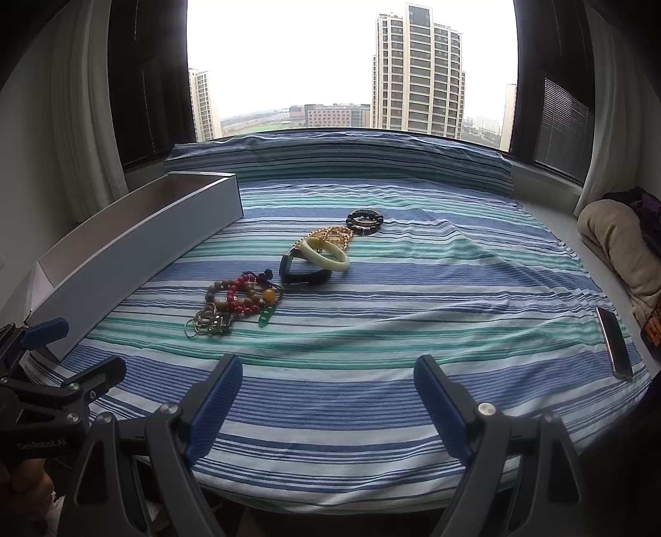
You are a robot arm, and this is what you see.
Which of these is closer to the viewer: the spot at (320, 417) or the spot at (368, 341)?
The spot at (320, 417)
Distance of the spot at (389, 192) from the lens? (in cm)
60.6 cm
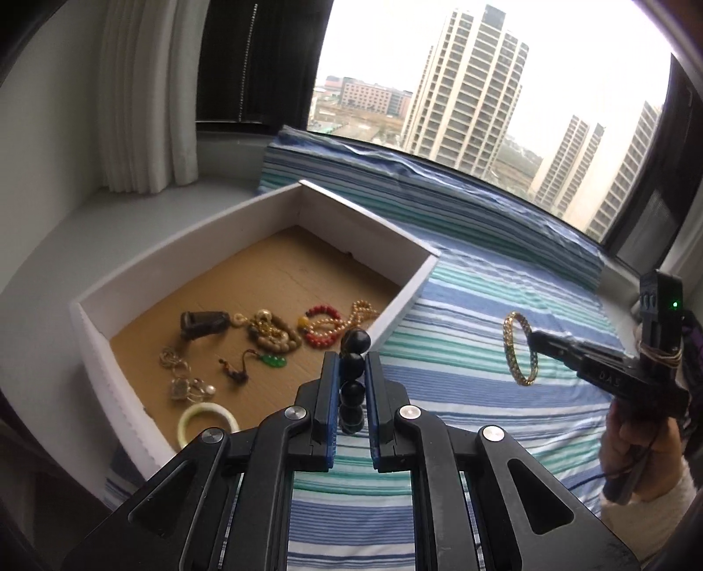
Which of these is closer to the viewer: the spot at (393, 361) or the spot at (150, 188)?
The spot at (393, 361)
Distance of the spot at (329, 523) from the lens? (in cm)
21.5 cm
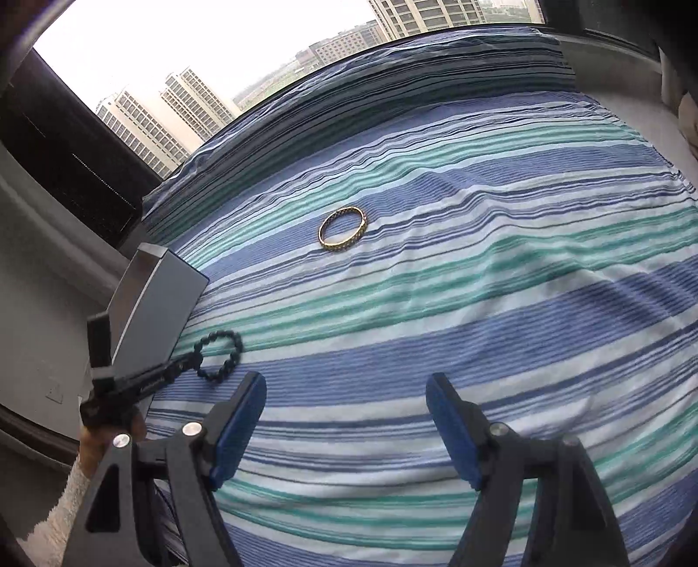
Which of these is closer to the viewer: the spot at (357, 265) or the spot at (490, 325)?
The spot at (490, 325)
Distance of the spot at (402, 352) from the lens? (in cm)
22.2 cm
